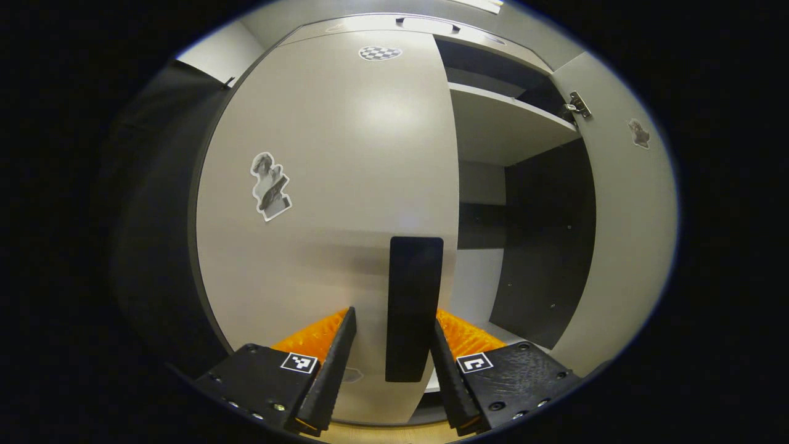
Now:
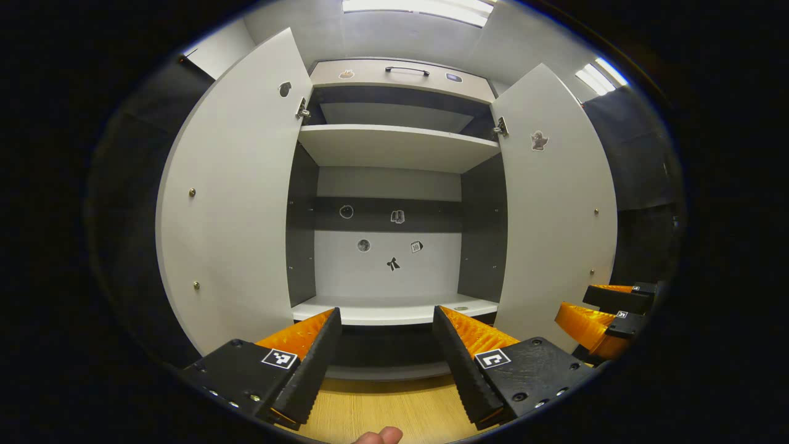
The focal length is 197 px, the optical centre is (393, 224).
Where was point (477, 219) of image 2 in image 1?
[527, 231]
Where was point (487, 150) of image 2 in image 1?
[560, 135]
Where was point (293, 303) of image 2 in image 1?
hidden
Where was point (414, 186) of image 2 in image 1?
hidden
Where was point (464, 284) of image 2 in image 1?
[497, 315]
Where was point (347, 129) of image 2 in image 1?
hidden
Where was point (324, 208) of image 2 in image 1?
hidden
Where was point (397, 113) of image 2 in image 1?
hidden
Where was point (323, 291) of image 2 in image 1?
hidden
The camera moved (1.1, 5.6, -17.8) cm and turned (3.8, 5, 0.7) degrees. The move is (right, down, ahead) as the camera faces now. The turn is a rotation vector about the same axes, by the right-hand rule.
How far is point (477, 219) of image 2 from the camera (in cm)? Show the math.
In image 1: (527, 231)
Lens distortion: too large to triangulate
Estimated depth ≈ 54.6 cm
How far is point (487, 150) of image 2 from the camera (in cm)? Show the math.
In image 1: (560, 135)
Lens distortion: too large to triangulate
Estimated depth ≈ 42.9 cm
